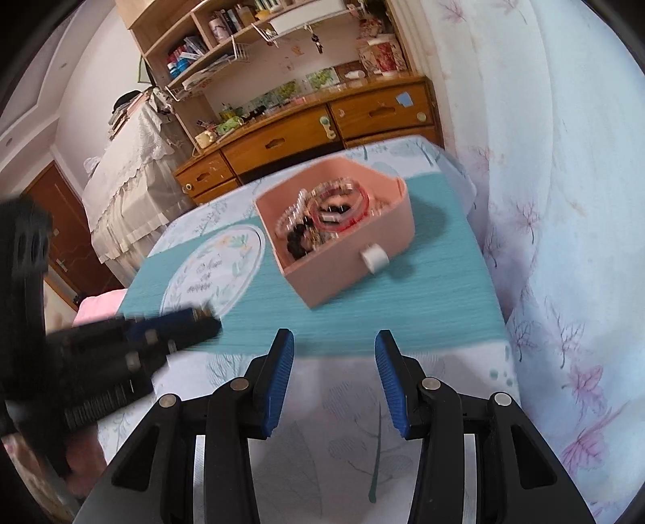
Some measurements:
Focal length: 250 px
From the camera's point of view, is the white knob at pixel [373, 258] more than 9 centimeters away?

yes

What's the depth of point [429, 242] in this frame? Round it.

21 centimeters

Which lies at the greater depth: the teal runner at pixel [403, 315] or the wooden dresser at pixel [322, 129]?

the wooden dresser

